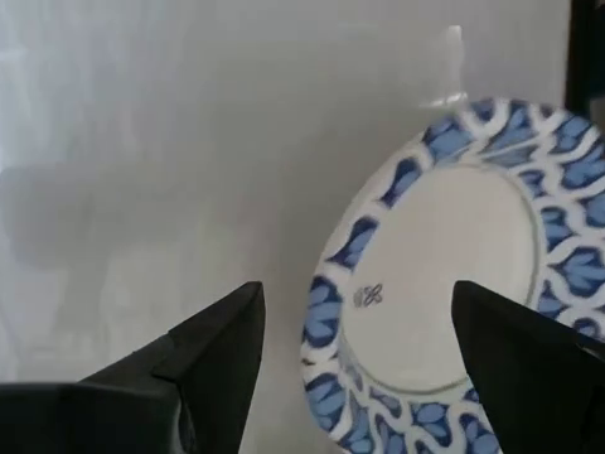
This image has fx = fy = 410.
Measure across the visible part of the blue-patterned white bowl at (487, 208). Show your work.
Actual span ≈ 17.0 cm
Opposite edges: (326, 431), (599, 135)
Span in the image = √((599 − 326)² + (431 − 135)²) = 403 px
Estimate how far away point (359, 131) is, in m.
0.19
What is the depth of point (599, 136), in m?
0.18
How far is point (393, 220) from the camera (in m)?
0.20
